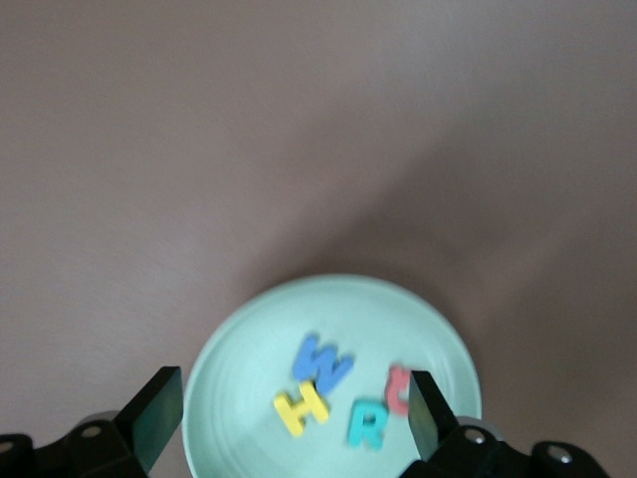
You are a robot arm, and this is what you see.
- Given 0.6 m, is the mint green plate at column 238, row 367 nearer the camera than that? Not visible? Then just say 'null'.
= yes
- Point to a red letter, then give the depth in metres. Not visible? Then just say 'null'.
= column 398, row 387, 0.270 m
